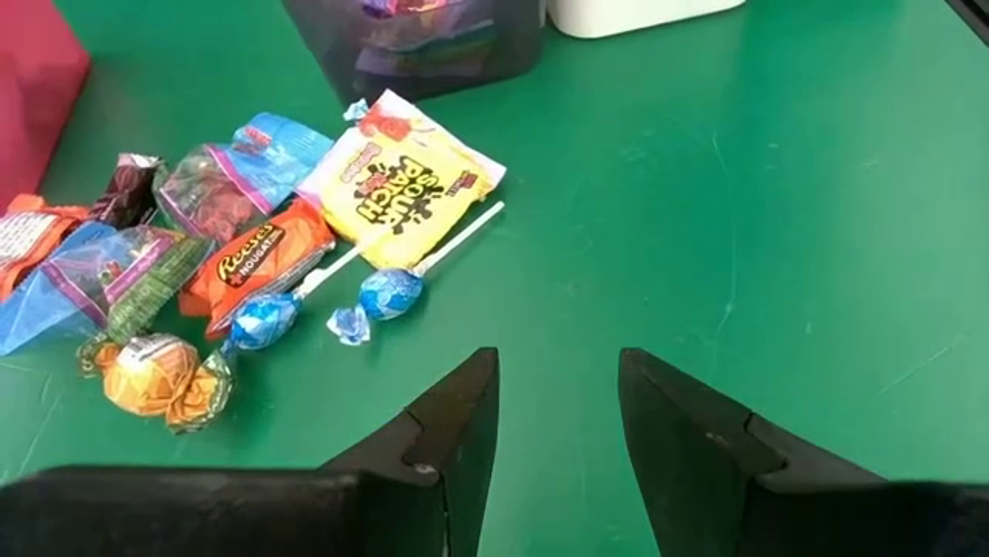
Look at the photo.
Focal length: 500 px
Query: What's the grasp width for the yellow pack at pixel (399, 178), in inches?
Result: 2.9 in
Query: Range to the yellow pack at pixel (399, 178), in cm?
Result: 23.6 cm
